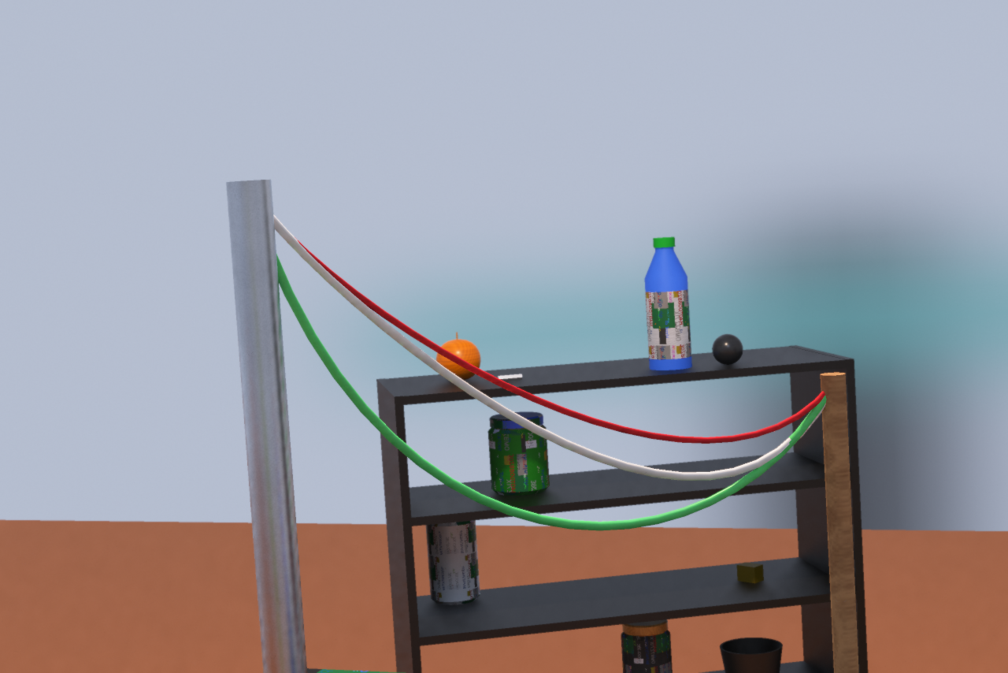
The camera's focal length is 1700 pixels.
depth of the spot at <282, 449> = 74 centimetres
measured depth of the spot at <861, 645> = 237 centimetres
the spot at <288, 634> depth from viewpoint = 74 centimetres
